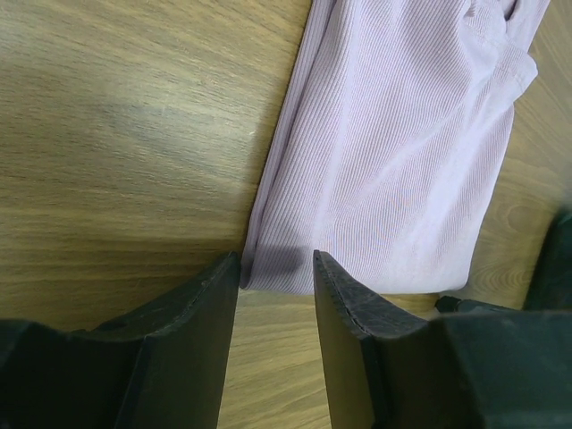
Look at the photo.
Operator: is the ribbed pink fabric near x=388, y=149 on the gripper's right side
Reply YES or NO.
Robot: YES.
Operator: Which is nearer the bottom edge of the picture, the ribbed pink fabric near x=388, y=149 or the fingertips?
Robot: The fingertips.
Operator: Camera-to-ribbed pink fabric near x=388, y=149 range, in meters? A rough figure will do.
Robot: 0.18
